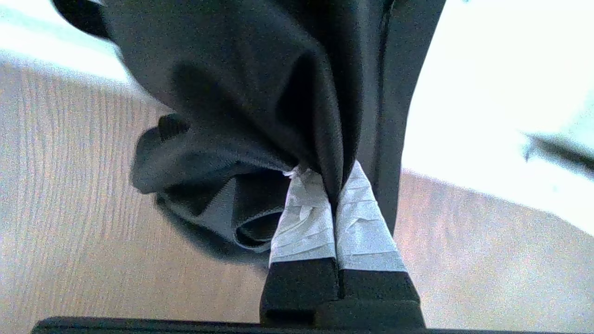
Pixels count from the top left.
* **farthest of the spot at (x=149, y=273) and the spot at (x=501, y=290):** The spot at (x=501, y=290)
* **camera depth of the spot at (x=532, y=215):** 75 cm
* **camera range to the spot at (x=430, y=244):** 67 cm
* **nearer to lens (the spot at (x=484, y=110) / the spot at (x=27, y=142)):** The spot at (x=27, y=142)
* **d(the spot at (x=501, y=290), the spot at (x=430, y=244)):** 43 cm
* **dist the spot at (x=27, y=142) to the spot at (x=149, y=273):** 25 cm
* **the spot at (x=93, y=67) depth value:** 27 cm
